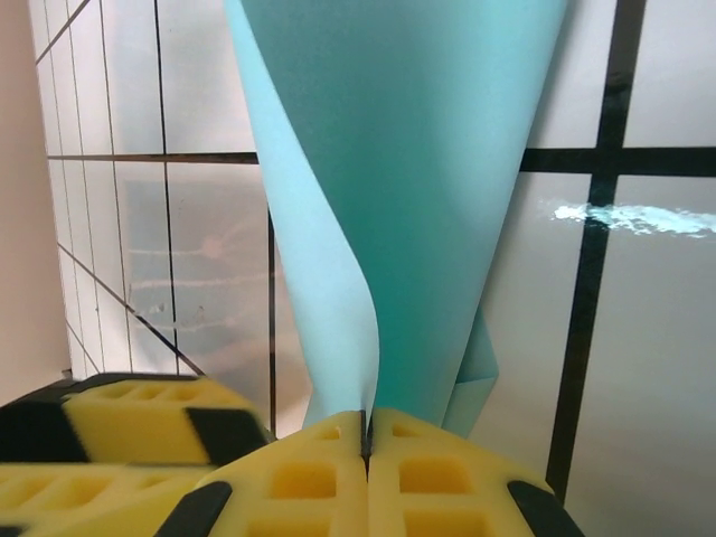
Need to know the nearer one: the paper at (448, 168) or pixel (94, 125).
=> The paper at (448, 168).
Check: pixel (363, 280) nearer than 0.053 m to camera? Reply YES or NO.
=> NO.
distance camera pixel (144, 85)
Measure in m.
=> 0.222 m.
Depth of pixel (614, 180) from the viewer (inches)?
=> 2.6 in.
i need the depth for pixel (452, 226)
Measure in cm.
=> 8.4 cm.
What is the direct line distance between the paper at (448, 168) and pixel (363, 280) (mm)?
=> 28 mm.
